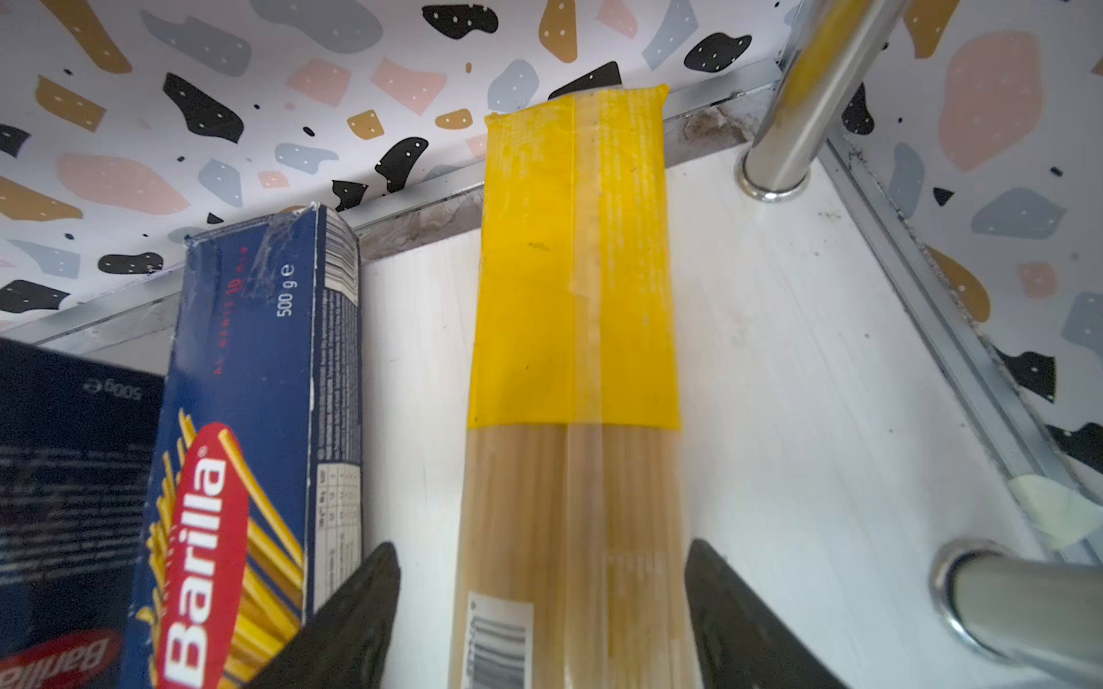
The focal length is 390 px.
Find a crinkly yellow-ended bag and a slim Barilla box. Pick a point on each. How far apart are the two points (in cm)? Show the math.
Crinkly yellow-ended bag: at (572, 613), depth ≈ 11.1 cm
Slim Barilla box: at (250, 532), depth ≈ 12.4 cm
Offset across the image ≈ 10.4 cm
Depth offset = 12.4 − 11.1 = 1.3 cm
Distance = √(offset across the image² + depth offset²) = √(10.4² + 1.3²) = 10.5 cm
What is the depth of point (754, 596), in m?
0.07
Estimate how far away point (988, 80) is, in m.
0.20
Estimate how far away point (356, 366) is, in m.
0.17
